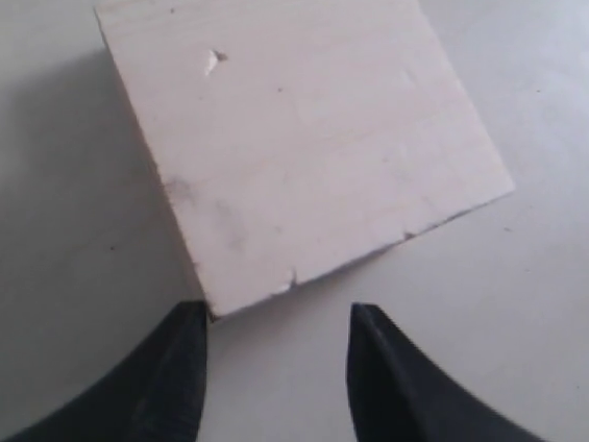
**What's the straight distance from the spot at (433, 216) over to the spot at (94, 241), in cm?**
11.9 cm.

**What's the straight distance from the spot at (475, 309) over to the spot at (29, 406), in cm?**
16.2 cm.

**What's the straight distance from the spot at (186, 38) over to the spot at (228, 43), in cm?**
1.0 cm.

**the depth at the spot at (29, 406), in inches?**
6.6 in.

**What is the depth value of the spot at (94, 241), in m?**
0.182 m.

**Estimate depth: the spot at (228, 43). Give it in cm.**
12.4 cm.

